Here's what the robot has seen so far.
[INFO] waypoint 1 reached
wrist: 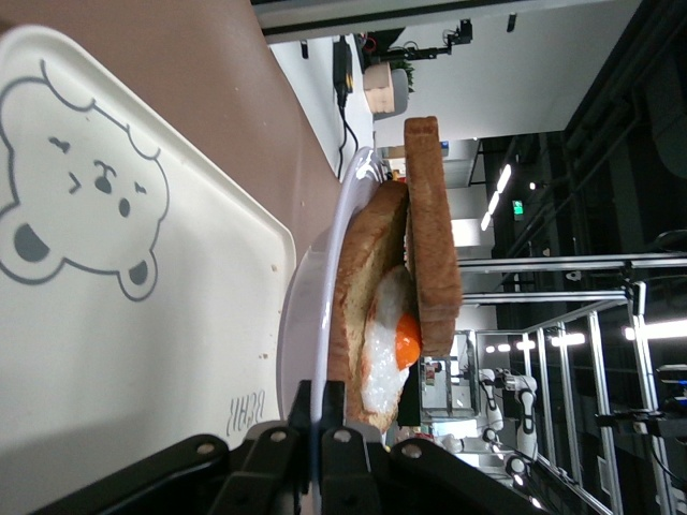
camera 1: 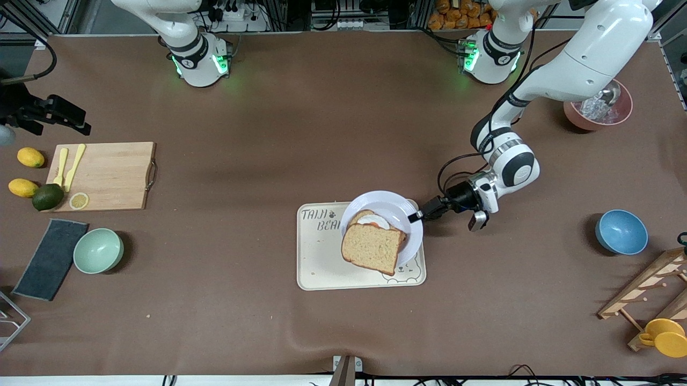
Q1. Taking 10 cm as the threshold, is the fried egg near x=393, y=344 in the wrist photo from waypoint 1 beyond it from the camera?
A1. yes

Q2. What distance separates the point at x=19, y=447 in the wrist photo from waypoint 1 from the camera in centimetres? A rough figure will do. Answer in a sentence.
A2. The range from the camera to the point at x=19, y=447 in the wrist photo from waypoint 1 is 17 cm.

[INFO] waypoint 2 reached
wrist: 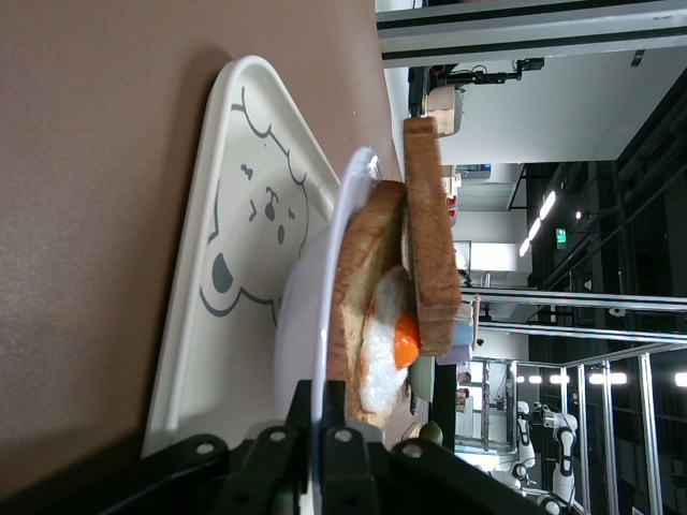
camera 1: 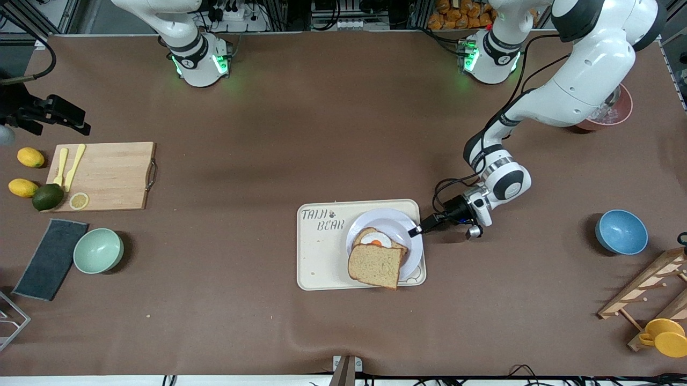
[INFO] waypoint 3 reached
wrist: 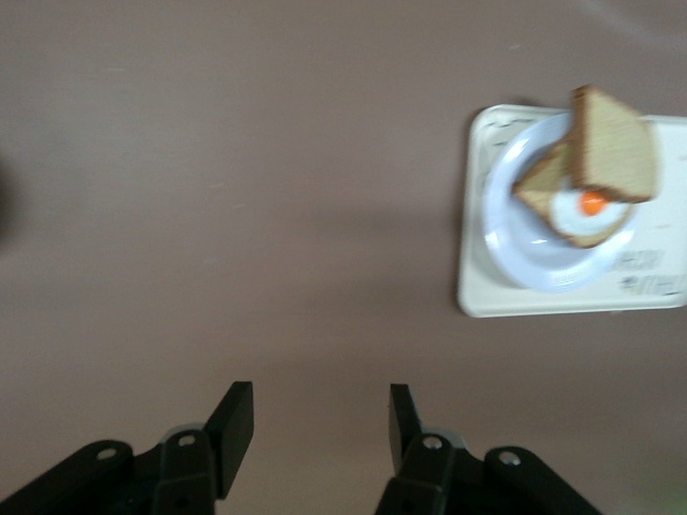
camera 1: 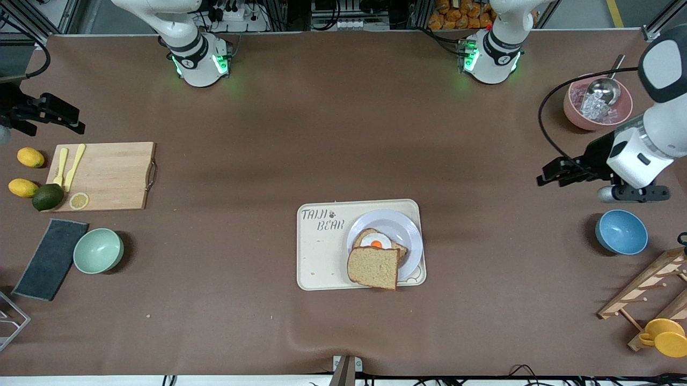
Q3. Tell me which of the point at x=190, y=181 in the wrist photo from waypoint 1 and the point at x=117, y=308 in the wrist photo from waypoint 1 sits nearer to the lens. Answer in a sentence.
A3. Out of the point at x=190, y=181 in the wrist photo from waypoint 1 and the point at x=117, y=308 in the wrist photo from waypoint 1, closest to the camera is the point at x=117, y=308 in the wrist photo from waypoint 1.

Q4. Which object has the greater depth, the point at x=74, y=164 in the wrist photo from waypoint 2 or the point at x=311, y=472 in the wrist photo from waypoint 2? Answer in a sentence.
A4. As for the point at x=74, y=164 in the wrist photo from waypoint 2 and the point at x=311, y=472 in the wrist photo from waypoint 2, the farther away is the point at x=311, y=472 in the wrist photo from waypoint 2.

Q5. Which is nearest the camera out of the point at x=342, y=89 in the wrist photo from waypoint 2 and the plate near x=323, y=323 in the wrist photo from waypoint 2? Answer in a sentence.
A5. Of the point at x=342, y=89 in the wrist photo from waypoint 2 and the plate near x=323, y=323 in the wrist photo from waypoint 2, the shallower in depth is the plate near x=323, y=323 in the wrist photo from waypoint 2.

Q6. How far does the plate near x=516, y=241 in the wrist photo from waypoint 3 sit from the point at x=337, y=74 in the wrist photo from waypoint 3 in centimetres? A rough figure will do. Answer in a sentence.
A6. The distance of the point at x=337, y=74 in the wrist photo from waypoint 3 from the plate near x=516, y=241 in the wrist photo from waypoint 3 is about 31 cm.

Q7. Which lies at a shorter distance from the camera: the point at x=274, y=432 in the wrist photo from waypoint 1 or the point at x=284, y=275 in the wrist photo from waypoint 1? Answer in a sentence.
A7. The point at x=274, y=432 in the wrist photo from waypoint 1 and the point at x=284, y=275 in the wrist photo from waypoint 1 differ in depth, and the closer of them is the point at x=274, y=432 in the wrist photo from waypoint 1.

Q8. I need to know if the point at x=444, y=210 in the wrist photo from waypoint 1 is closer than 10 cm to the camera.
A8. no

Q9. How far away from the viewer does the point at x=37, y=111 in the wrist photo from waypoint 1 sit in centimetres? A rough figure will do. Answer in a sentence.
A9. Measured from the camera, the point at x=37, y=111 in the wrist photo from waypoint 1 is 18 cm away.

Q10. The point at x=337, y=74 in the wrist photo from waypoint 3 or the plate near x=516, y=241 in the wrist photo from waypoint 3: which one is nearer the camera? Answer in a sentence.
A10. Of the two, the point at x=337, y=74 in the wrist photo from waypoint 3 and the plate near x=516, y=241 in the wrist photo from waypoint 3, the one nearest the camera is the point at x=337, y=74 in the wrist photo from waypoint 3.

